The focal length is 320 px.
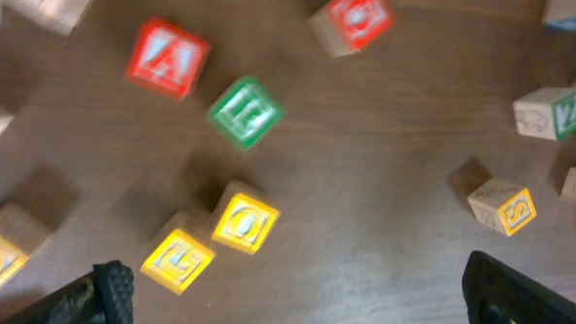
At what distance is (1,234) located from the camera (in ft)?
0.540

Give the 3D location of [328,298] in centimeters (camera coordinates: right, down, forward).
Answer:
(3.4, 11.2, 25.9)

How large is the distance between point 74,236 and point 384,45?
9.60 inches

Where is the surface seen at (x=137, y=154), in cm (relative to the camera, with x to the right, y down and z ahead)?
(-9.4, -0.5, 19.7)

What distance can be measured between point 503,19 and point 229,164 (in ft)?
0.781

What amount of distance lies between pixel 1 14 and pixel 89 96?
56 millimetres

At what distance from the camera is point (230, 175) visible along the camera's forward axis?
0.703 ft

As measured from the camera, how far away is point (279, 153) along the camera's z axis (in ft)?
0.723

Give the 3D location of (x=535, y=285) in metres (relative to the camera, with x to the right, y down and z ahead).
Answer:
(0.055, 0.028, 0.070)

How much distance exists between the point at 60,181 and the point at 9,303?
0.087 m

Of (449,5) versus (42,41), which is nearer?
(42,41)

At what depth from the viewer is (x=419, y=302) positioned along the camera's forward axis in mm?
285

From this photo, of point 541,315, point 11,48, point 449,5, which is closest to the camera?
point 541,315

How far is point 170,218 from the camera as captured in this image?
211 mm

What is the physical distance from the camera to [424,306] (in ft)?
0.944

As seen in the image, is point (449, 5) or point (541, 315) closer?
point (541, 315)

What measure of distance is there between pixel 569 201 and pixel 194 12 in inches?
14.80

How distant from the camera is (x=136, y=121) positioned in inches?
7.57

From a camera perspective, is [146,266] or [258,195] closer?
[146,266]

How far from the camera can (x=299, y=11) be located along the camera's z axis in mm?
205

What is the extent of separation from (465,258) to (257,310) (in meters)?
0.194

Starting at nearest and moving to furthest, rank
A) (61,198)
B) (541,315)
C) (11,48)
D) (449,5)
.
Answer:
(541,315)
(11,48)
(61,198)
(449,5)

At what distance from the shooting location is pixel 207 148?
207 millimetres
